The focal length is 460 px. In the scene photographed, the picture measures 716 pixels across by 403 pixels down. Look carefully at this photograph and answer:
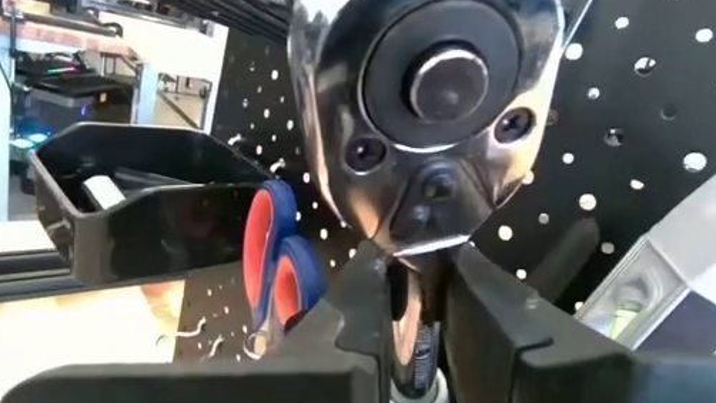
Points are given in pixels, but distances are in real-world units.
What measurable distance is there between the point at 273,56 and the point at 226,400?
0.941ft

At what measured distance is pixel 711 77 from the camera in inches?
5.32

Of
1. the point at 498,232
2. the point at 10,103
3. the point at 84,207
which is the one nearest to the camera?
the point at 498,232

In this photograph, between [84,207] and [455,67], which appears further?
[84,207]

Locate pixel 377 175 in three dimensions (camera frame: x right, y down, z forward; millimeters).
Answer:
(3, -4, 76)

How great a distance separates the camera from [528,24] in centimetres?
6.5

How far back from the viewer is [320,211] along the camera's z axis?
26.8cm

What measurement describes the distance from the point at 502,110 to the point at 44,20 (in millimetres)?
2184

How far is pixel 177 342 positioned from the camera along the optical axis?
385 millimetres

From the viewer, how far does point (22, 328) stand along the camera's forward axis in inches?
18.19

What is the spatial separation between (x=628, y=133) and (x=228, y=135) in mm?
267

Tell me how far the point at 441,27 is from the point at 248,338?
0.282 metres

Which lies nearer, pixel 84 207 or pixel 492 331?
pixel 492 331

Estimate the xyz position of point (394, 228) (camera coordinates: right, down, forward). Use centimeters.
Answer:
(0.6, 0.5, 8.3)

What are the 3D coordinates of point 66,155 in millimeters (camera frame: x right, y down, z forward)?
(-175, -27, 278)

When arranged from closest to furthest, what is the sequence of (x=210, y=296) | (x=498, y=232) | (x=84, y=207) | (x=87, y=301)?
(x=498, y=232)
(x=84, y=207)
(x=210, y=296)
(x=87, y=301)

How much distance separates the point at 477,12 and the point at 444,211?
0.034 m

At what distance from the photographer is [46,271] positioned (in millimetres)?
534

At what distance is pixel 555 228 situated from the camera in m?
0.169

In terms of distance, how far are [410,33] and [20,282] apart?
586 millimetres

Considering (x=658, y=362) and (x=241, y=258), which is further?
(x=241, y=258)

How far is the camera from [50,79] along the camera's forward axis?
2.109 metres

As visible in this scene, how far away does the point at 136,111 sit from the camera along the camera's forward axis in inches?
106.93
